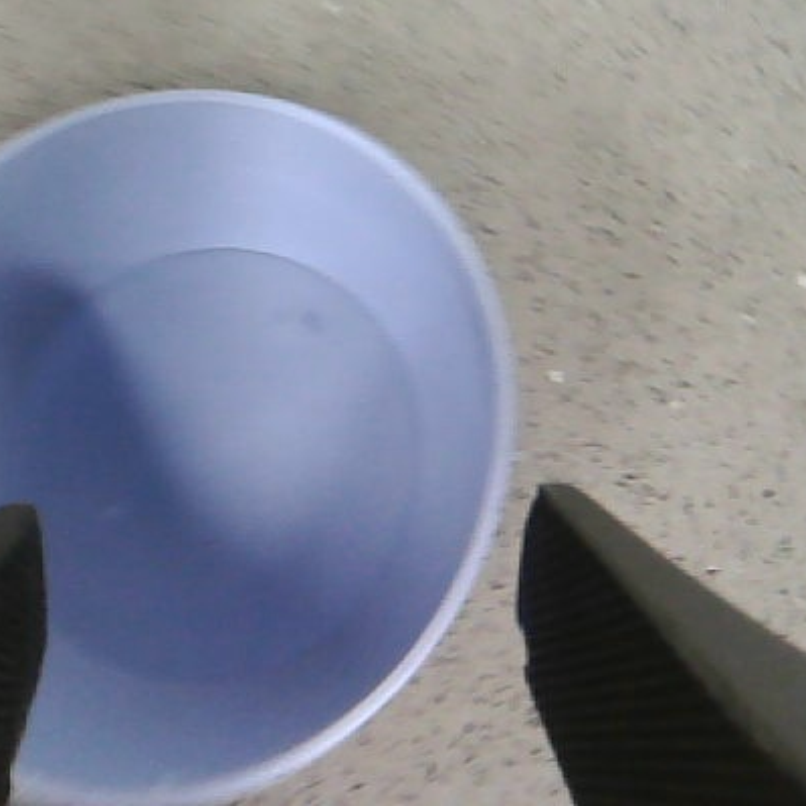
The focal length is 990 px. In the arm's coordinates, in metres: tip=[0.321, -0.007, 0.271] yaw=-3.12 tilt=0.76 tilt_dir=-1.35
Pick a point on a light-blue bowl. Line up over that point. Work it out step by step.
Light-blue bowl: at (186, 322)
Spot straight below the gripper: (375, 619)
Error right in the image: about -0.052 m
Error up in the image: about 0.084 m
Image right, in the arm's axes = (cos(yaw), sin(yaw)) = (cos(-3.12), sin(-3.12)) = (-1.000, -0.022)
Image up, in the arm's axes = (-sin(yaw), cos(yaw)) = (0.022, -1.000)
Move = error right * image right + error up * image up = -0.052 * (-1.000, -0.022) + 0.084 * (0.022, -1.000) = (0.054, -0.083) m
New position = tip + move = (0.321, -0.007) + (0.054, -0.083) = (0.375, -0.090) m
Distance to move = sqrt(0.054^2 + (-0.083)^2) = 0.099 m
Already lined up (within 0.02 m)? 0.099 >= 0.02, so no
